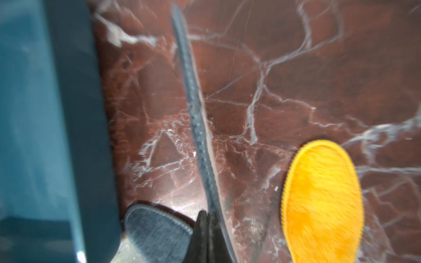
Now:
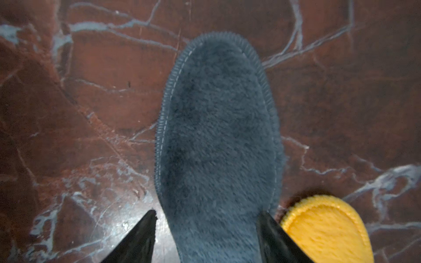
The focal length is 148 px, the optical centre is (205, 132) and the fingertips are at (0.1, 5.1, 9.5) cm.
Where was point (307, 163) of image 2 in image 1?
[313, 118]
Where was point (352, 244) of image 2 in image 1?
[343, 172]
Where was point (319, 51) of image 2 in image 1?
[321, 50]
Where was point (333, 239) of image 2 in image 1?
[329, 168]
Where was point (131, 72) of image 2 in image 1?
[210, 61]
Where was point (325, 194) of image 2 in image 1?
[325, 139]
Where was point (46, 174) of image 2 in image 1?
[155, 117]
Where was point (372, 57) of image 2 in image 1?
[356, 53]
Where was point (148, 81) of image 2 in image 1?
[219, 66]
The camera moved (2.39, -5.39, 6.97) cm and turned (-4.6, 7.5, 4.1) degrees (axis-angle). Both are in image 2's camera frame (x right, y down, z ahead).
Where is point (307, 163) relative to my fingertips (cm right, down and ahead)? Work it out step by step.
Match in image 1: (313, 118)
Lens distortion: small
Corrected for the turn = (313, 118) rotated by (4.6, -7.5, -4.1) degrees = (285, 101)
Parallax in y = 101 - 163 = -62 px
Pixels from centre = 101 - 132 = -31 px
Depth = (focal length * move down - pixels from centre * move ahead) / parallax = (148 * (-5.39) - (-31) * 6.97) / (-62) = (-797.72 - (-216.07)) / (-62) = -581.65 / (-62) = 9.4 cm
Right of the camera: about 6.5 cm
Down from the camera: about 1.8 cm
From the fingertips = (right, down, depth) - fingertips = (6.5, 1.8, 9.4) - (0.1, 5.1, 9.5) = (6.4, -3.3, -0.1) cm
If I closed now, would that point be between the fingertips? no
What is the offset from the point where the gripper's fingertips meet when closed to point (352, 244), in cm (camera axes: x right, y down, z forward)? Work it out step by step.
Match in image 1: (343, 172)
Lens distortion: small
Corrected for the turn = (343, 172) rotated by (4.6, -7.5, -4.1) degrees = (311, 148)
Parallax in y = 148 - 244 = -96 px
Pixels from centre = 148 - 132 = 16 px
Depth = (focal length * move down - pixels from centre * move ahead) / parallax = (148 * (-5.39) - 16 * 6.97) / (-96) = (-797.72 - 111.52) / (-96) = -909.24 / (-96) = 9.5 cm
Right of the camera: about 9.4 cm
Down from the camera: about 6.7 cm
From the fingertips = (right, down, depth) - fingertips = (9.4, 6.7, 9.5) - (0.1, 5.1, 9.5) = (9.3, 1.6, 0.0) cm
If I closed now, would that point be between the fingertips? no
